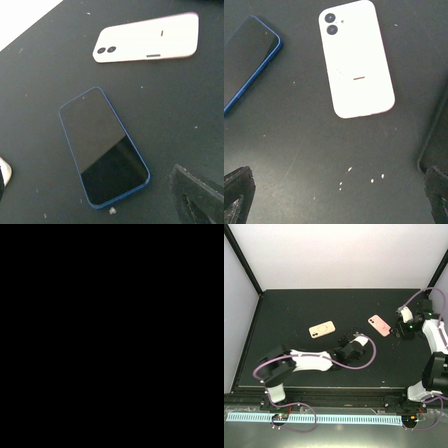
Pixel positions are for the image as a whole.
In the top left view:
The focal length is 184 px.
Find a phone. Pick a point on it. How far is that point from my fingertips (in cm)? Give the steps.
Where the fingertips would meet: pixel (86, 176), depth ≈ 9.6 cm
Phone: pixel (103, 147), depth ≈ 21.8 cm
Forward = object depth − fingertip depth = 21.8 − 9.6 = 12.2 cm
Right of the fingertips ≈ 2.1 cm
Down from the fingertips ≈ 0.7 cm
Total distance = √(forward² + right² + down²) = √(12.2² + 2.1² + 0.7²) = 12.4 cm
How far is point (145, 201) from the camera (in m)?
0.175
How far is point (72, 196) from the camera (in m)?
0.207
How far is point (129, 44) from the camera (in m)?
0.279
